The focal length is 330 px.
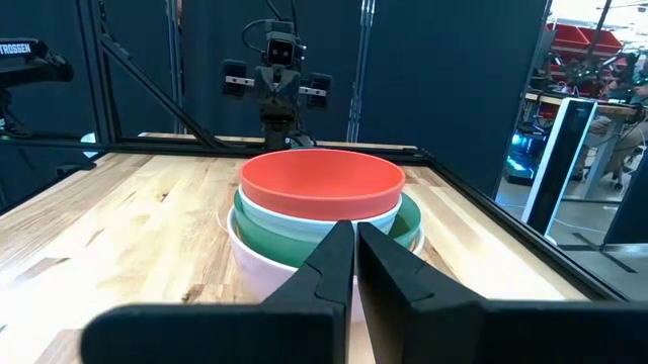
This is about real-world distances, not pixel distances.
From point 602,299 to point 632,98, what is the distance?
4179 mm

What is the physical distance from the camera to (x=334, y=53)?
5.089 ft

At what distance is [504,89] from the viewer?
1686 millimetres

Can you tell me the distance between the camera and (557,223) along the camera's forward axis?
257.2cm

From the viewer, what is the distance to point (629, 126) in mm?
3187

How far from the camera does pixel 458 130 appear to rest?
1.750 m

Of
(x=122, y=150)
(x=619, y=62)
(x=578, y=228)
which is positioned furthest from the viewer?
(x=619, y=62)

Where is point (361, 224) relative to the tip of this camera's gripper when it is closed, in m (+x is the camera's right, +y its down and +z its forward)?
(0.002, -0.005, -0.003)

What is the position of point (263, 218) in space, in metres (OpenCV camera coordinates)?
(-0.045, 0.027, 0.247)

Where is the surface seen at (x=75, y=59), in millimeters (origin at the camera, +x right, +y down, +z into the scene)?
(-1071, -535, 1405)

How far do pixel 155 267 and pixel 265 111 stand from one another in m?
0.422

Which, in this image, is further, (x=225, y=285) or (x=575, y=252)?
(x=575, y=252)

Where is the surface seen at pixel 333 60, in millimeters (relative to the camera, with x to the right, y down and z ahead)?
(46, -585, 1562)

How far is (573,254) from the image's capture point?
215.6 centimetres

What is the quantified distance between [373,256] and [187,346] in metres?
0.053

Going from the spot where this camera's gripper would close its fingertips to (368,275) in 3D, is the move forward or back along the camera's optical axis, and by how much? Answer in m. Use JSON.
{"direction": "back", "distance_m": 0.023}

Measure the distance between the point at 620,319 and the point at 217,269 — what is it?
0.377m

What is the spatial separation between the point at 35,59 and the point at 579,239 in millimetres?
3083

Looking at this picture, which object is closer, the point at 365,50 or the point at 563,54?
the point at 365,50

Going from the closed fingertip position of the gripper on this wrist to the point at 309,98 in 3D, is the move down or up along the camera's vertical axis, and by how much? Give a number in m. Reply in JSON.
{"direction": "up", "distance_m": 0.168}

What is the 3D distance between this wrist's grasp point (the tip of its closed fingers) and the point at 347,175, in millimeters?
247

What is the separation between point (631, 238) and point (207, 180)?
3.142 metres

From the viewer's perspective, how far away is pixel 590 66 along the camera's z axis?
3360 mm

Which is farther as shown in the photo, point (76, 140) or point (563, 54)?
point (563, 54)

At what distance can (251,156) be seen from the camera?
0.742 meters

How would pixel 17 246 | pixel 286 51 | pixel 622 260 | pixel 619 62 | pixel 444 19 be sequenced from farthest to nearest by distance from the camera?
pixel 619 62
pixel 622 260
pixel 444 19
pixel 286 51
pixel 17 246

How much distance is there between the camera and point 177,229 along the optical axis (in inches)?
17.42
